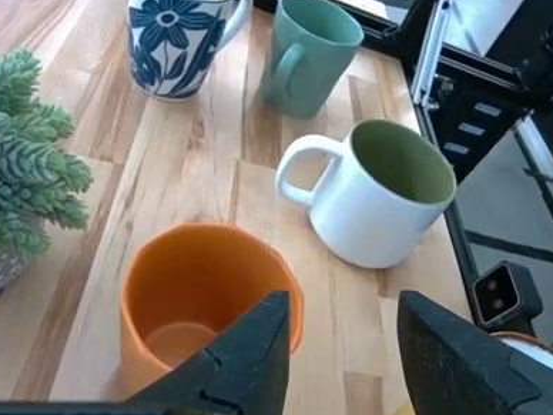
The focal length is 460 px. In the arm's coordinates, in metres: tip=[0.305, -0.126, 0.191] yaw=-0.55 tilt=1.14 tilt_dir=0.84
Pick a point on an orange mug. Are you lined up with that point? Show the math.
Orange mug: at (205, 270)
Where the gripper would land if lowered straight down: below the picture
Offset right in the picture ≈ -0.023 m
Offset up in the picture ≈ 0.104 m
Picture right, in the arm's axes = (cos(yaw), sin(yaw)) = (cos(-0.55), sin(-0.55)) = (0.853, -0.523)
Picture up, in the arm's axes = (-sin(yaw), cos(yaw)) = (0.523, 0.853)
Move = offset right × picture right + offset up × picture up = -0.023 × (0.853, -0.523) + 0.104 × (0.523, 0.853) = (0.035, 0.101) m
Goal = tip + move = (0.305, -0.126) + (0.035, 0.101) = (0.340, -0.025) m
Distance to move = √(0.035² + 0.101²) = 0.107 m
Lined up (within 0.02 m)? 0.107 ≥ 0.02, so no
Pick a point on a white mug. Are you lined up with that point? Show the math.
White mug: at (382, 193)
Where the gripper would land if lowered straight down: below the picture
Offset right in the picture ≈ 0.088 m
Offset up in the picture ≈ 0.189 m
Picture right, in the arm's axes = (cos(yaw), sin(yaw)) = (cos(-0.55), sin(-0.55)) = (0.853, -0.523)
Picture up, in the arm's axes = (-sin(yaw), cos(yaw)) = (0.523, 0.853)
Move = offset right × picture right + offset up × picture up = 0.088 × (0.853, -0.523) + 0.189 × (0.523, 0.853) = (0.174, 0.115) m
Goal = tip + move = (0.305, -0.126) + (0.174, 0.115) = (0.479, -0.011) m
Distance to move = √(0.174² + 0.115²) = 0.209 m
Lined up (within 0.02 m)? 0.209 ≥ 0.02, so no
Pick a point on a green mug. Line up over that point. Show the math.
Green mug: at (315, 42)
Where the gripper would land if lowered straight down: below the picture
Offset right in the picture ≈ 0.031 m
Offset up in the picture ≈ 0.358 m
Picture right, in the arm's axes = (cos(yaw), sin(yaw)) = (cos(-0.55), sin(-0.55)) = (0.853, -0.523)
Picture up, in the arm's axes = (-sin(yaw), cos(yaw)) = (0.523, 0.853)
Move = offset right × picture right + offset up × picture up = 0.031 × (0.853, -0.523) + 0.358 × (0.523, 0.853) = (0.214, 0.289) m
Goal = tip + move = (0.305, -0.126) + (0.214, 0.289) = (0.519, 0.163) m
Distance to move = √(0.214² + 0.289²) = 0.360 m
Lined up before moving (within 0.02 m)? 0.360 ≥ 0.02, so no
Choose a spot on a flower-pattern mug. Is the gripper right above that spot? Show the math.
Flower-pattern mug: at (188, 6)
Where the gripper would land if lowered straight down: below the picture
Offset right in the picture ≈ -0.080 m
Offset up in the picture ≈ 0.320 m
Picture right, in the arm's axes = (cos(yaw), sin(yaw)) = (cos(-0.55), sin(-0.55)) = (0.853, -0.523)
Picture up, in the arm's axes = (-sin(yaw), cos(yaw)) = (0.523, 0.853)
Move = offset right × picture right + offset up × picture up = -0.080 × (0.853, -0.523) + 0.320 × (0.523, 0.853) = (0.099, 0.315) m
Goal = tip + move = (0.305, -0.126) + (0.099, 0.315) = (0.404, 0.189) m
Distance to move = √(0.099² + 0.315²) = 0.330 m
Lined up (within 0.02 m)? 0.330 ≥ 0.02, so no
